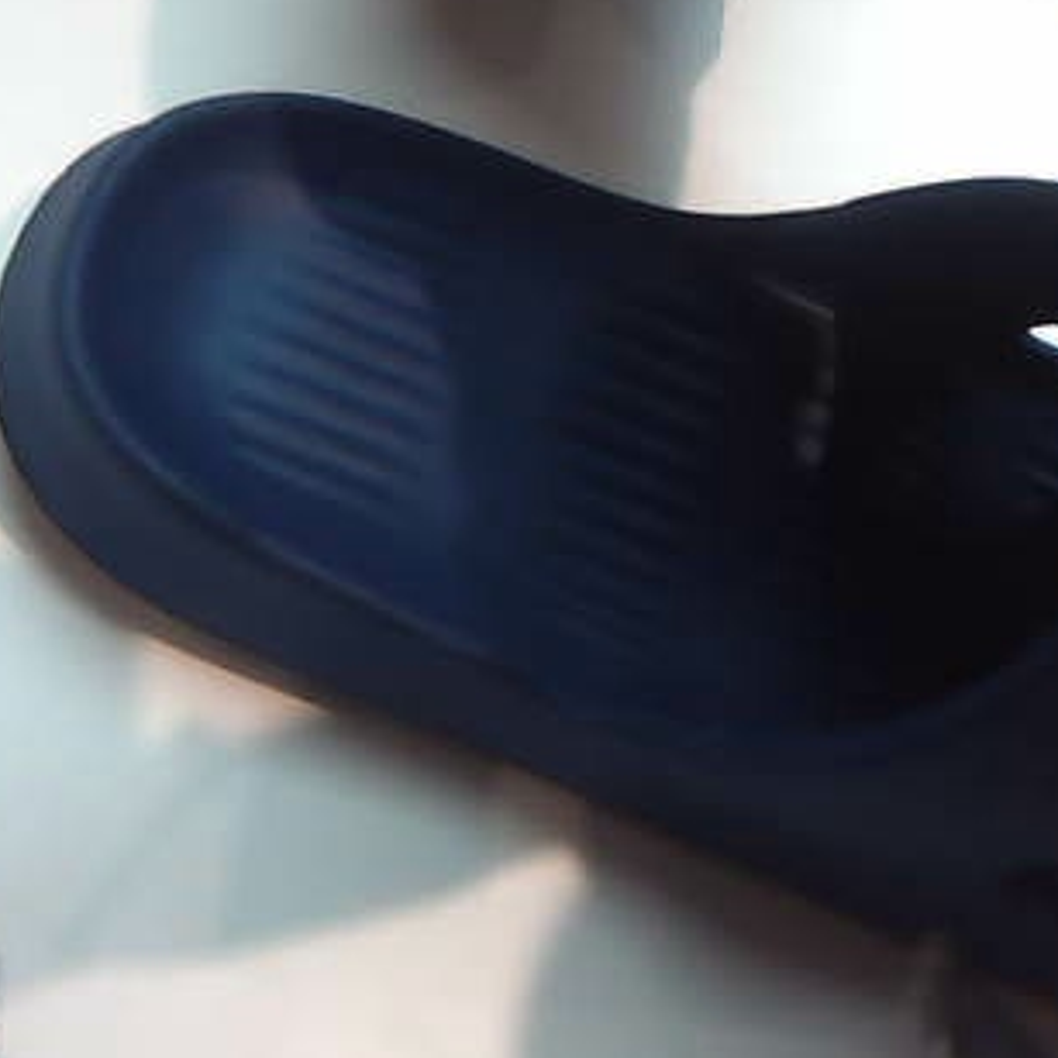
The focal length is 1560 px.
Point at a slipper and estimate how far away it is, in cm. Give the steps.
Location: (770, 532)
Opposite edges: (664, 826), (925, 189)
Size in the image = √((925 − 664)² + (826 − 189)²) = 688 px
True size ≈ 11.0 cm
Distance = focal length × true size ÷ size in the image = 1560 × 11.0 ÷ 688 = 24.9 cm
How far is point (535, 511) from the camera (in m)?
0.23
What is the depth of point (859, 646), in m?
0.25
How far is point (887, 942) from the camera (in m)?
0.25
